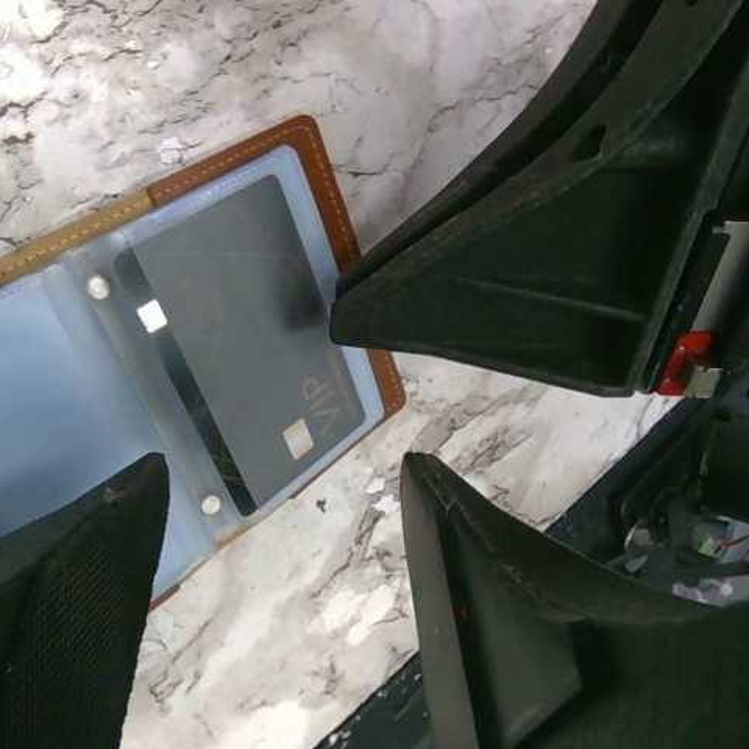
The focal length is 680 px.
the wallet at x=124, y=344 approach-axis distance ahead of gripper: 4 cm
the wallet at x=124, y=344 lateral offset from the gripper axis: left 4 cm
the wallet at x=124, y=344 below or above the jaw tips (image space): above
